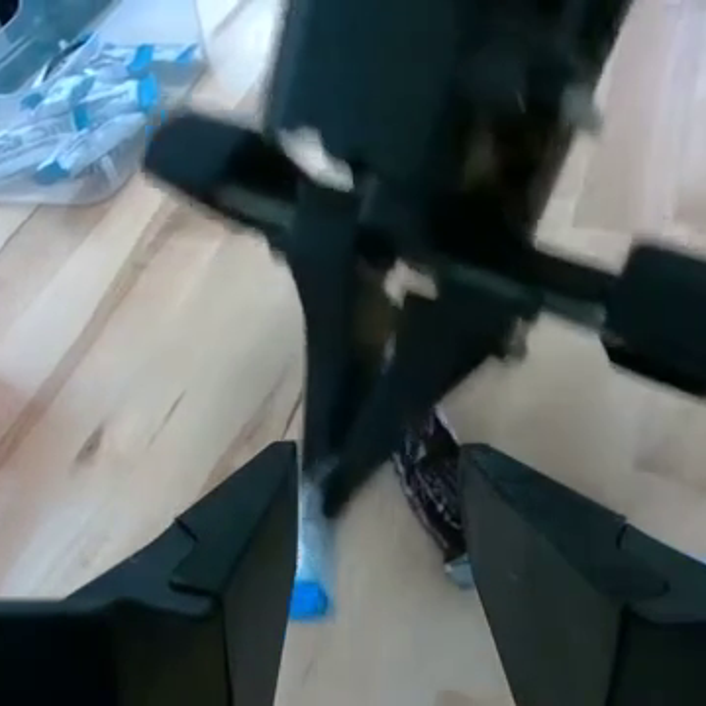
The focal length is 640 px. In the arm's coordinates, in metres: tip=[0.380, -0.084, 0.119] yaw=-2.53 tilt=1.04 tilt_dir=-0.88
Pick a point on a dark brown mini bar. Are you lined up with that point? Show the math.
Dark brown mini bar: at (430, 483)
Going straight down, the gripper lands at: (411, 658)
Error right in the picture ≈ 0.012 m
Error up in the picture ≈ 0.057 m
Picture right, in the arm's axes = (cos(yaw), sin(yaw)) = (cos(-2.53), sin(-2.53)) = (-0.819, -0.574)
Picture up, in the arm's axes = (-sin(yaw), cos(yaw)) = (0.574, -0.819)
Move = error right · picture right + error up · picture up = 0.012 · (-0.819, -0.574) + 0.057 · (0.574, -0.819) = (0.023, -0.054) m
Target = tip + move = (0.380, -0.084) + (0.023, -0.054) = (0.403, -0.138) m
Length of the move = √(0.023² + (-0.054)²) = 0.059 m
Lined up (within 0.02 m)? 0.059 ≥ 0.02, so no
